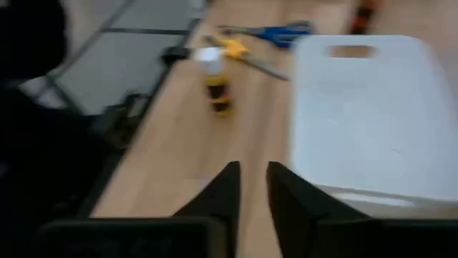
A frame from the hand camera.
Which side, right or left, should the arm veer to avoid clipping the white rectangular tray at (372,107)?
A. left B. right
A
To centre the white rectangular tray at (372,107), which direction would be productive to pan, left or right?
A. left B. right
B
